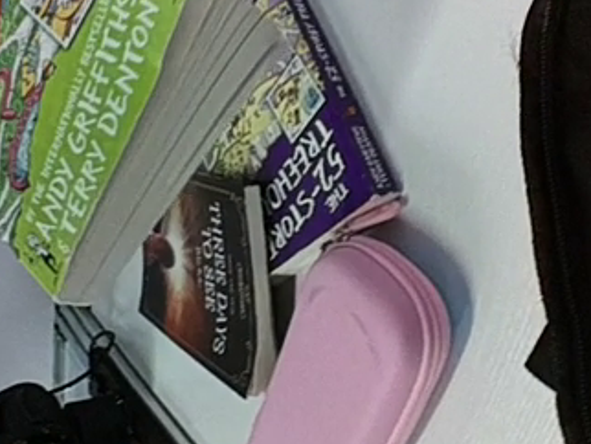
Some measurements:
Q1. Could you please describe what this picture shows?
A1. The picture shows several books, including a green one, a purple one and a dark one, together with a pink zipped case on a pale surface, with black objects at the edges.

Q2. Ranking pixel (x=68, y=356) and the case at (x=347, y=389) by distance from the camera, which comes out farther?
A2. Pixel (x=68, y=356).

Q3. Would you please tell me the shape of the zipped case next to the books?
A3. The case is elongated with a smoothly rounded end.

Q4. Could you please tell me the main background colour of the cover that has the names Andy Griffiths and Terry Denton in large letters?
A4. The main background colour of that cover is bright green.

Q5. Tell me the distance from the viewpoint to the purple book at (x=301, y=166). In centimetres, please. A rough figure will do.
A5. ~38 cm.

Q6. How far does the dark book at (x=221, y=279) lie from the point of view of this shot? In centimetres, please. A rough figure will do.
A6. ~44 cm.

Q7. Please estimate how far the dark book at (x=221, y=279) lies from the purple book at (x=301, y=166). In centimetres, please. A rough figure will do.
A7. ~12 cm.

